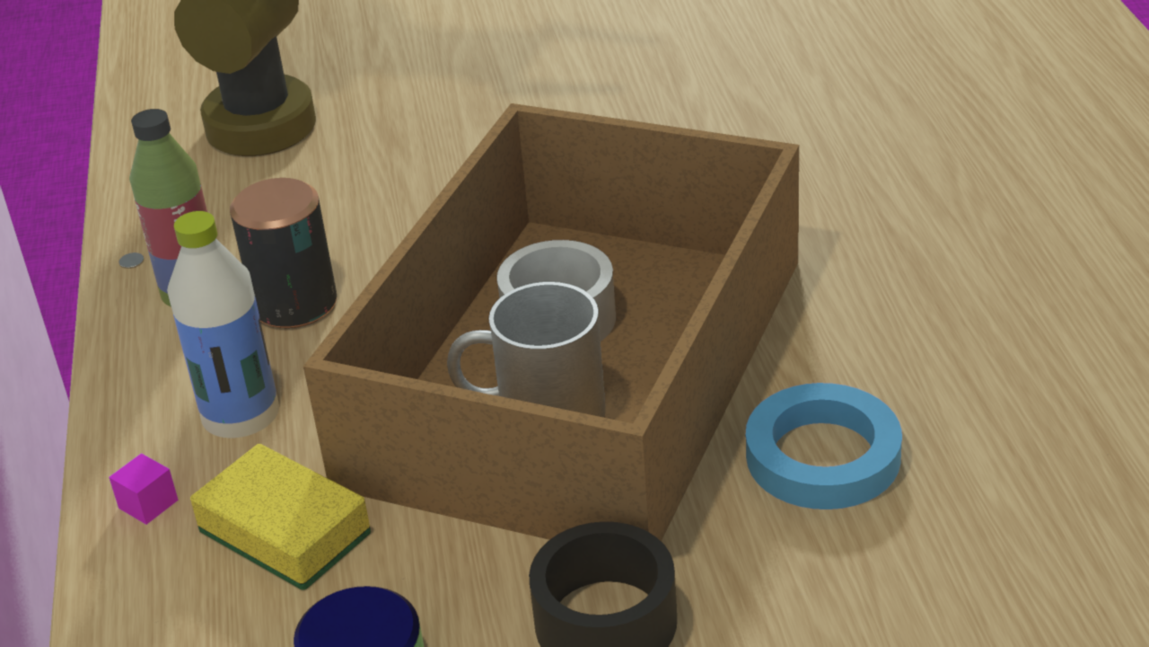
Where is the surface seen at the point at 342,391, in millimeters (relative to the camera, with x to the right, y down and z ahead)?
(-167, 49, 1279)

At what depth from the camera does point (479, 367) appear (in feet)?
4.762

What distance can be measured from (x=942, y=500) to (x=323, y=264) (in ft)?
1.808

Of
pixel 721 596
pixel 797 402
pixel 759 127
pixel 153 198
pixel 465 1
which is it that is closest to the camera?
pixel 721 596

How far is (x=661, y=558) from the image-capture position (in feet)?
3.942

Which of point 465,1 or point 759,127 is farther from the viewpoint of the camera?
point 465,1

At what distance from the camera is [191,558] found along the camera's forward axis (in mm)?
1303

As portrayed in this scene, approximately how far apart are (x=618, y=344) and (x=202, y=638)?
0.422 m

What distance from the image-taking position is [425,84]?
1.832 metres

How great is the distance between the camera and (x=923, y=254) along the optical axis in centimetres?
153.6

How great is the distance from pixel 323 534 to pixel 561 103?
65.8 cm

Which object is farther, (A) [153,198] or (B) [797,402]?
(A) [153,198]

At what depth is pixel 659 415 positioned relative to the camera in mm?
1221

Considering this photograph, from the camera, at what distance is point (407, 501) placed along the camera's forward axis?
4.352ft

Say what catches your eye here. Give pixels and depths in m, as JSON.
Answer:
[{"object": "coin", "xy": [131, 261], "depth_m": 1.611}]

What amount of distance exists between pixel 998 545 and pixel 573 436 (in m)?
0.313

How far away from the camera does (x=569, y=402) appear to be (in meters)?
1.344

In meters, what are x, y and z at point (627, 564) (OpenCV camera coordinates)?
(0.037, 0.168, 1.238)
